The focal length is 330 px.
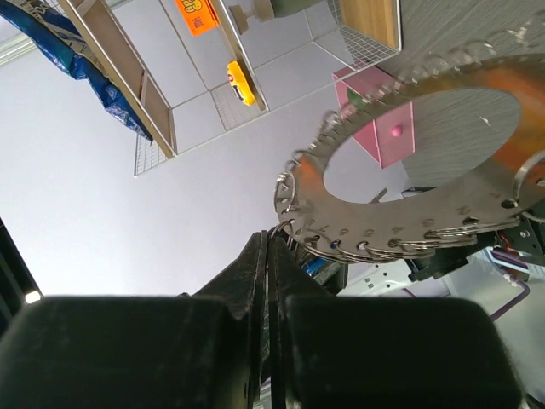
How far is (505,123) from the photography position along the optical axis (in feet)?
1.31

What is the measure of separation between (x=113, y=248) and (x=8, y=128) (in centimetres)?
36.3

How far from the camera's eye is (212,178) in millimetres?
799

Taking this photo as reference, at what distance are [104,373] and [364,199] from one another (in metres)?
0.83

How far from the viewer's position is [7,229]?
30.78 inches

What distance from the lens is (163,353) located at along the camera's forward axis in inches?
1.22

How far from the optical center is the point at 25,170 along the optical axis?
0.77 m

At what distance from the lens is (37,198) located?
781 mm

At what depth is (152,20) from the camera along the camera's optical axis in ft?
2.50

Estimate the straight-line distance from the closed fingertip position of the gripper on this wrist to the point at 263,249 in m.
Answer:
0.03

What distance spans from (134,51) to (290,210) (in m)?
0.53

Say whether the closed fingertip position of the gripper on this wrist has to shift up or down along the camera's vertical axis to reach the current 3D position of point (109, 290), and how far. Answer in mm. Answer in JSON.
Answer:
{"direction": "down", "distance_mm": 193}

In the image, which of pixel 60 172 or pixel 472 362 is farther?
pixel 60 172

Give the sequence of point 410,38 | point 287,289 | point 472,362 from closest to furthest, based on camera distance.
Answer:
point 472,362
point 287,289
point 410,38

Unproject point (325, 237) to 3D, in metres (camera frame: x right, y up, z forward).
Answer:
(0.024, -0.015, 0.156)

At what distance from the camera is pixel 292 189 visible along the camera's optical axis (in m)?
0.16

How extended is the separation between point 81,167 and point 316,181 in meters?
0.78

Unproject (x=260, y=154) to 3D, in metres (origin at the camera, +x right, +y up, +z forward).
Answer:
(-0.033, 0.118, 0.800)

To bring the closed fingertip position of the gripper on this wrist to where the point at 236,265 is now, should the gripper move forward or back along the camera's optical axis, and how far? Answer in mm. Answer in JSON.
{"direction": "back", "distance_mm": 43}

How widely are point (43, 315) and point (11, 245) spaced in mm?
990

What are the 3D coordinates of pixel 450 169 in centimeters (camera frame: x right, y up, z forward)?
(30.4, 5.9, 57.2)

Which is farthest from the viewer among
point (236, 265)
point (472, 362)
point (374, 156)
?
point (374, 156)

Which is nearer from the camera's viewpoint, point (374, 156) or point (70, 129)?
point (374, 156)

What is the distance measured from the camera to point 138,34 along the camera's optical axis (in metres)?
0.76

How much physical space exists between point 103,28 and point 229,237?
498mm

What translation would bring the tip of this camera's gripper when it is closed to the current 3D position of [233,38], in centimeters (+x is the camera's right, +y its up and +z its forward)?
(-5.3, 24.7, 31.1)

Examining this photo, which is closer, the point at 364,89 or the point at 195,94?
the point at 364,89
